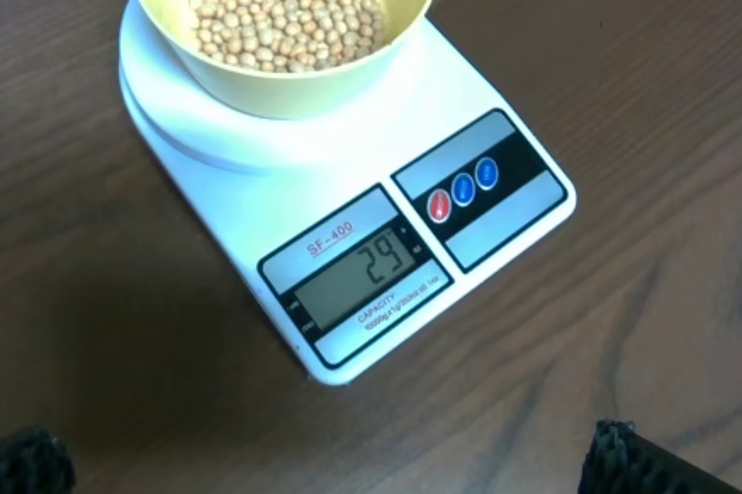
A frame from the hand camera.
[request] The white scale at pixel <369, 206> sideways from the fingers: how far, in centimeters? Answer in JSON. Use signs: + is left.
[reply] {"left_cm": -1.8}
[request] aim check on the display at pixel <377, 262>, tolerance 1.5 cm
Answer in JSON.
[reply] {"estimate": false}
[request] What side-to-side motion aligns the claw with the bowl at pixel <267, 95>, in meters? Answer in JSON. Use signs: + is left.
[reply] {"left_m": 0.023}
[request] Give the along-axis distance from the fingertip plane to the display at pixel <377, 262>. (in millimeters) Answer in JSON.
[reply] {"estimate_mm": 145}
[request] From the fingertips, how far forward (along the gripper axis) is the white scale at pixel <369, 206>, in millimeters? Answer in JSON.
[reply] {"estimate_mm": 161}
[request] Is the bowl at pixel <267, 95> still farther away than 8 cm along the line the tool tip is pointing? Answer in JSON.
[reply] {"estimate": true}
